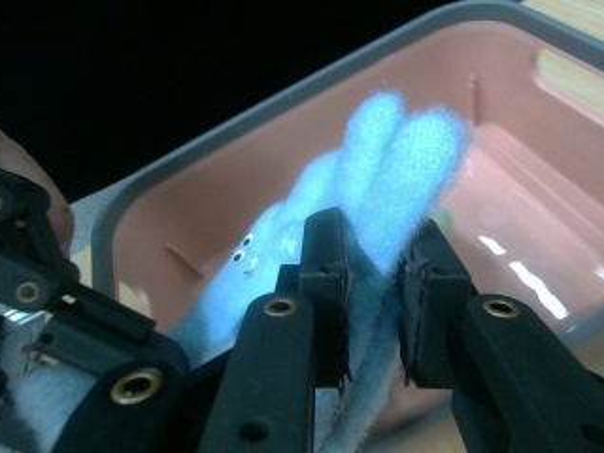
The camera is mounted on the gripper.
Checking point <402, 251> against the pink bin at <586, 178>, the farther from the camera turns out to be the pink bin at <586, 178>.
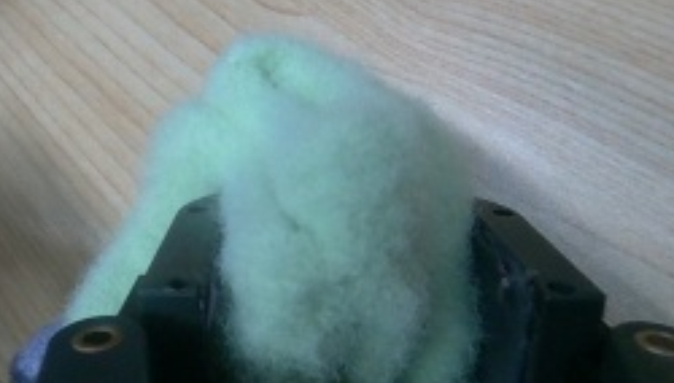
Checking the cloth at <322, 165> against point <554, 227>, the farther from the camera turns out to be point <554, 227>.
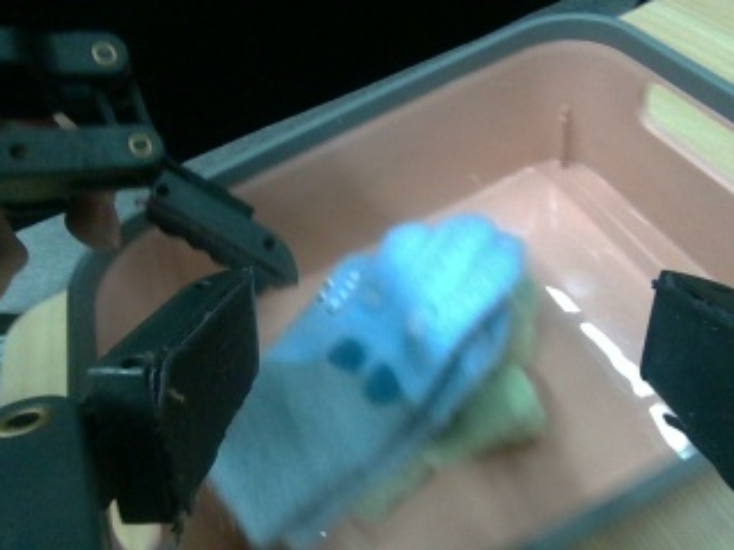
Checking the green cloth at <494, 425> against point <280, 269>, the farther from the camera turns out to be the green cloth at <494, 425>.
